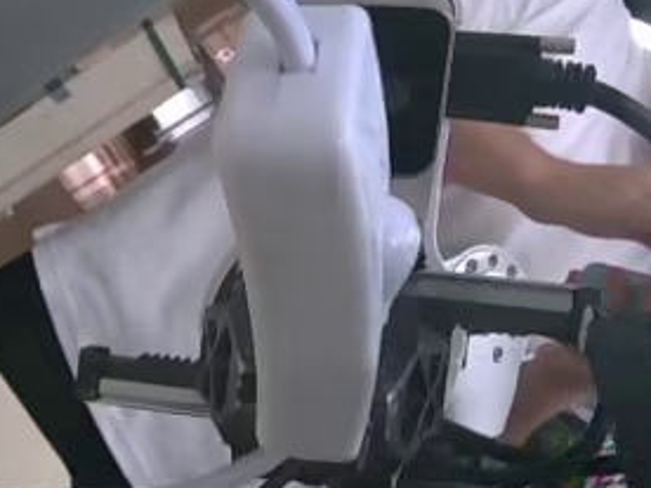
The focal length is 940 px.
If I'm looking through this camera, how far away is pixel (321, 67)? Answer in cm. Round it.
About 8 centimeters.
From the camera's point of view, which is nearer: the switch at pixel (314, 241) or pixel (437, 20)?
The switch at pixel (314, 241).
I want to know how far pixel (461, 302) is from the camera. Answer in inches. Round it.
About 8 inches.
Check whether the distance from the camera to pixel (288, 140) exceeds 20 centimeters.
No.
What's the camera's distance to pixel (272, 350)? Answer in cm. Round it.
About 10 centimeters.
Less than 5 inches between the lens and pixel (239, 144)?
Yes.
